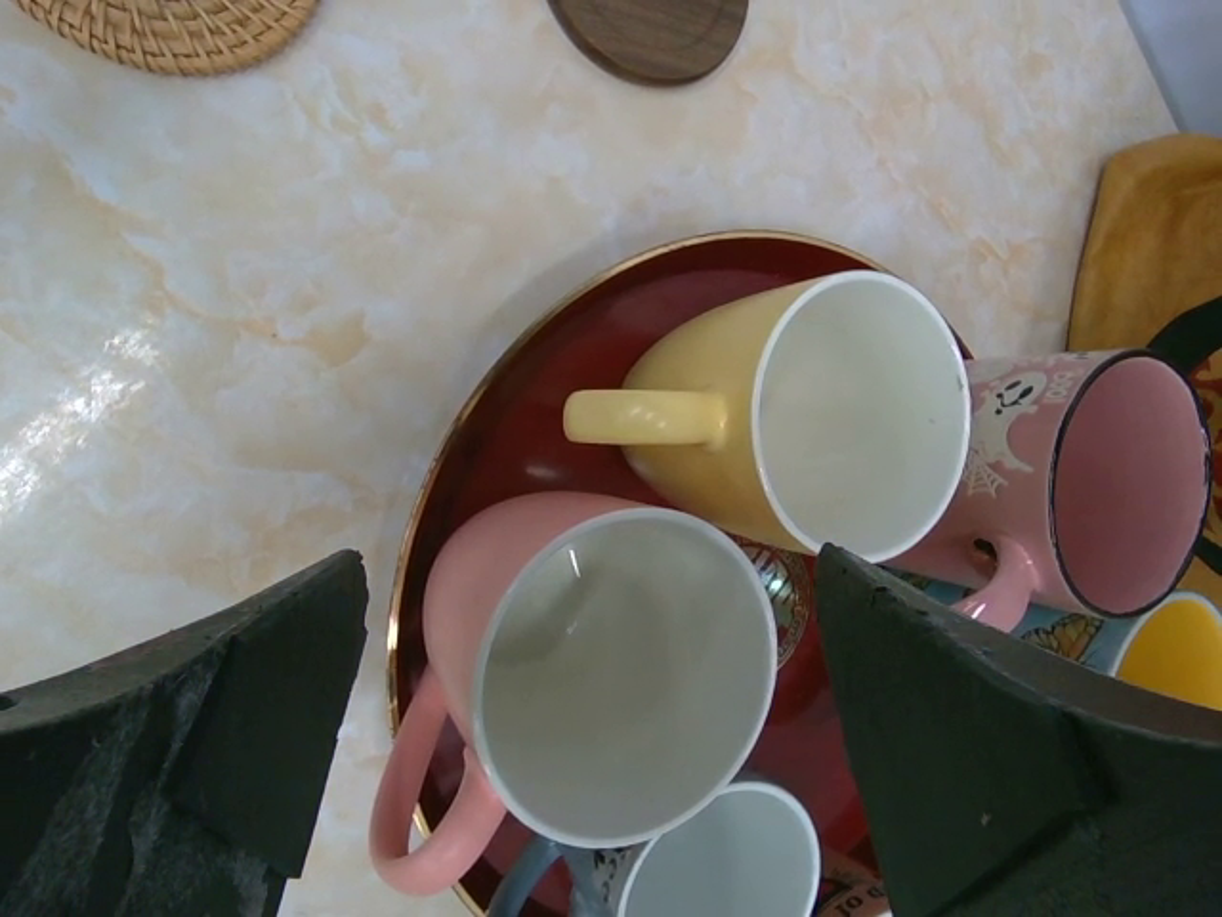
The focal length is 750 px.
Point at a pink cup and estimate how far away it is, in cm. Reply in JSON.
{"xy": [1075, 514], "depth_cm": 27.7}
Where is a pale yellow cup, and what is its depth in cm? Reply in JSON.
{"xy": [799, 415], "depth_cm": 26.6}
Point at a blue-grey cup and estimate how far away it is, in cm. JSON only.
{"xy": [745, 854], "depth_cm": 23.4}
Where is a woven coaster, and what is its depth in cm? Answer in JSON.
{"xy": [163, 37], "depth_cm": 21.3}
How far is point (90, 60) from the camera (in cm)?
21.0
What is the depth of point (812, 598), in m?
0.334
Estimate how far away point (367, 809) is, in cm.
25.8
